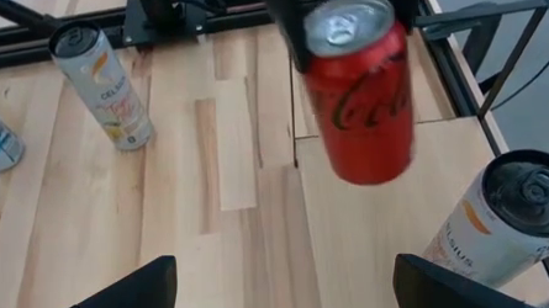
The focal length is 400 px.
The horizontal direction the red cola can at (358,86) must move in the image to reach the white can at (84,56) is left.
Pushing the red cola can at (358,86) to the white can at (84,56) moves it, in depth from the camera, farther
